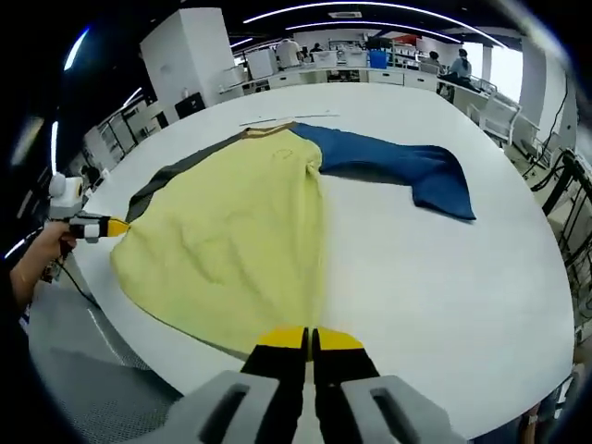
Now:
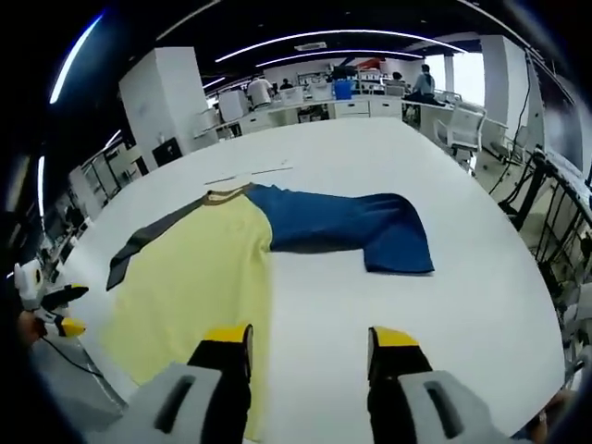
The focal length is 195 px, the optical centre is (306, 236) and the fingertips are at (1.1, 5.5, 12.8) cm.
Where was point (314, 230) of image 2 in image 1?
[365, 163]
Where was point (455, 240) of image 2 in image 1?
[491, 202]
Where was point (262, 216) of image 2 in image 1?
[311, 145]
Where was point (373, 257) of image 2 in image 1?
[421, 194]
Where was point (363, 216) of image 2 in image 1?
[413, 160]
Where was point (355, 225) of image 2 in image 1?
[405, 165]
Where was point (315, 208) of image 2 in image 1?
[365, 146]
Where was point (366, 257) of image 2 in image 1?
[414, 193]
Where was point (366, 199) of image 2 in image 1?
[415, 148]
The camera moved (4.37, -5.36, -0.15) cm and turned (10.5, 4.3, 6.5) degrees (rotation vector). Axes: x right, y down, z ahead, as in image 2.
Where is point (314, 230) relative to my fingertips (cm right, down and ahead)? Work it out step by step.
Match in image 1: (365, 163)
Lens distortion: too large to triangulate
Depth ≈ 25.8 cm
Right of the camera = (x - centre x) × depth / focal length = (314 - 306) × 25.8 / 195 = 1.1 cm
Down from the camera = (y - centre y) × depth / focal length = (230 - 236) × 25.8 / 195 = -0.8 cm
From the fingertips = (right, down, depth) - fingertips = (1.1, -0.8, 25.8) - (1.1, 5.5, 12.8) = (0.0, -6.3, 13.0) cm
Would closing now pinch that exact spot? no
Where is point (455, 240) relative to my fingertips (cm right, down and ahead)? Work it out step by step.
Match in image 1: (491, 202)
Lens distortion: too large to triangulate
Depth ≈ 22.1 cm
Right of the camera ≈ 21.5 cm
Down from the camera ≈ 0.6 cm
From the fingertips = (right, down, depth) - fingertips = (21.5, 0.6, 22.1) - (1.1, 5.5, 12.8) = (20.4, -4.9, 9.3) cm
Would closing now pinch that exact spot? no
